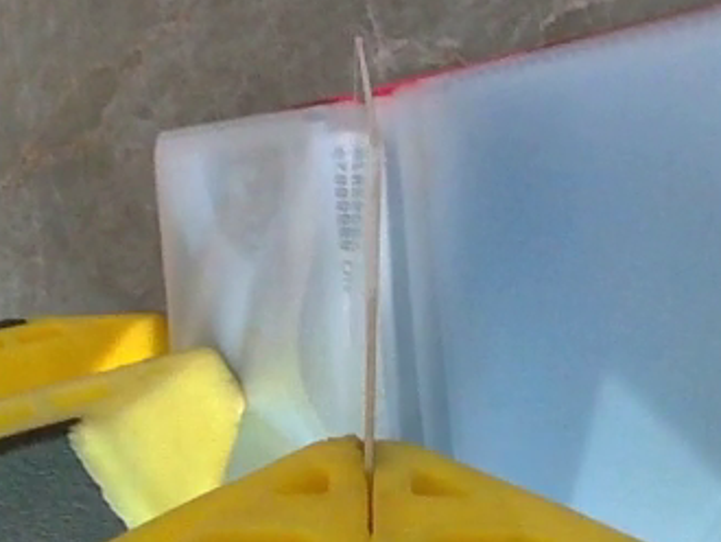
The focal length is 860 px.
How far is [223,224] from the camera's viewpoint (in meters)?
0.17

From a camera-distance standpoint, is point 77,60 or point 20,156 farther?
point 20,156

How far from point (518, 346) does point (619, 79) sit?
0.128ft

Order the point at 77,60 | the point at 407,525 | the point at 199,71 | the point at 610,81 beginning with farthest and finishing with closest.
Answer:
the point at 77,60 → the point at 199,71 → the point at 610,81 → the point at 407,525

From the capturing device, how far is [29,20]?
252 millimetres

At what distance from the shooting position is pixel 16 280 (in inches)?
10.65

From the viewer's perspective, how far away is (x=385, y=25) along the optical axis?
5.78 inches

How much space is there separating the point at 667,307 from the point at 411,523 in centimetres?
4.4

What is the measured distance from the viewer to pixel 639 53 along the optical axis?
0.322 feet

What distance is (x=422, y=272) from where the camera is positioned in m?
0.13

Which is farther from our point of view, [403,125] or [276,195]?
[276,195]

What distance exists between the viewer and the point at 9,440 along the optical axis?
135 millimetres

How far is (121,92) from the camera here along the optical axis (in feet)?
0.70

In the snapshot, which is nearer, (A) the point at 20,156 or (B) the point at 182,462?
(B) the point at 182,462

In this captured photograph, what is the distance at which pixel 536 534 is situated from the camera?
0.07 meters

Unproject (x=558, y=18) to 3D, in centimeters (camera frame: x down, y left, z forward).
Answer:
(-3.7, -2.9, 12.2)

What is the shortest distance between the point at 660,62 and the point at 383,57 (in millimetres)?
62

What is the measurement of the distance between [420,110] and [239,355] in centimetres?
6.5

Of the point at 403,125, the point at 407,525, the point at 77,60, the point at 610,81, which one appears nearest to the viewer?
the point at 407,525

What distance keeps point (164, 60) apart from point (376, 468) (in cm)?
14.1

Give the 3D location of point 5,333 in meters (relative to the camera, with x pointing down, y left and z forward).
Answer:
(0.013, 0.077, 0.190)

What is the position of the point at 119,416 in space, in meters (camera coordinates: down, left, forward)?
(0.023, 0.039, 0.142)

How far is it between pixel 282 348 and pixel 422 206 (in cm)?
4.3
